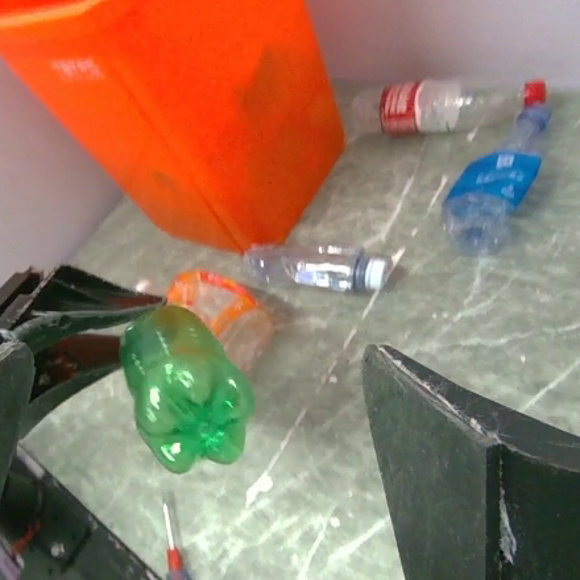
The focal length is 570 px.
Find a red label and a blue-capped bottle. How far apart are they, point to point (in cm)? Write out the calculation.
Red label: at (400, 94), depth ≈ 72.5 cm
Blue-capped bottle: at (497, 178), depth ≈ 59.2 cm
Difference in the image plane ≈ 14.4 cm
Depth difference = 72.5 - 59.2 = 13.3 cm
Straight-line distance = √(difference in the image plane² + depth difference²) = √(14.4² + 13.3²) = 19.6 cm
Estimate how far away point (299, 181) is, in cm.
73.2
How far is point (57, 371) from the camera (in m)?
0.373
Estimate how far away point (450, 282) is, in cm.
59.6
